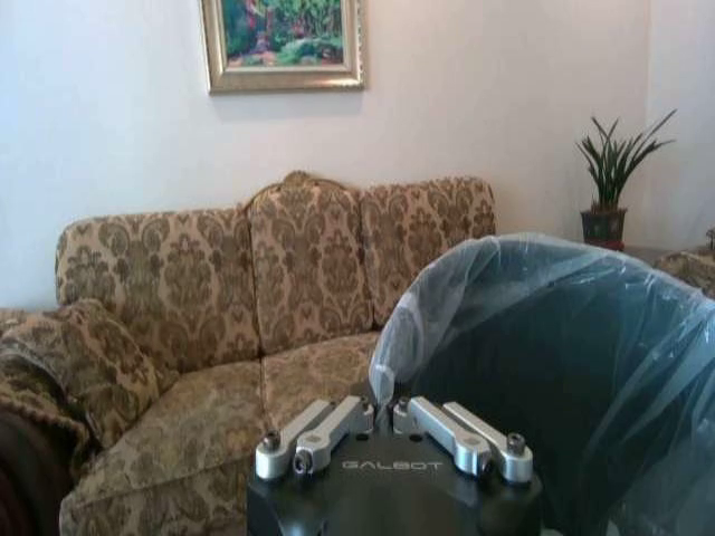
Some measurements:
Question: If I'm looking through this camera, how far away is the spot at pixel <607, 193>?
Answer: Estimated at 2.30m.

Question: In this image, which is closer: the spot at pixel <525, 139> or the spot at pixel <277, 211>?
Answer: The spot at pixel <277, 211>, it seems.

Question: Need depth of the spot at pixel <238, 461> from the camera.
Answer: 1.03m or so.

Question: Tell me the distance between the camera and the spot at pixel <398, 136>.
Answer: I'd estimate 2.10m.

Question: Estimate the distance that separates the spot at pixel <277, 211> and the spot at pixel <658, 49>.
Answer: Just about 2.84m.

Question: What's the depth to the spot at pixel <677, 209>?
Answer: Close to 2.68m.

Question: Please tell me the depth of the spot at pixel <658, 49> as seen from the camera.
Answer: The depth is 2.58m.

